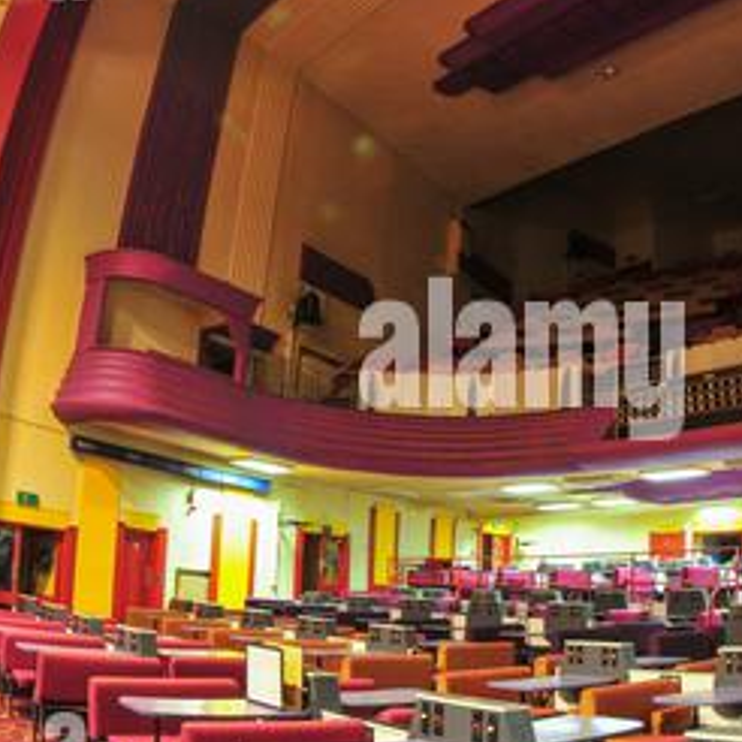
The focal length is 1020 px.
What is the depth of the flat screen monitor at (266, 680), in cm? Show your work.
Endpoints: (264, 645), (264, 706)
True span ≈ 26.6 cm
Span in the image = 706 − 645 = 61 px
Depth = focal length × true span / span in the image = 1020 × 26.6 / 61 = 444.8 cm
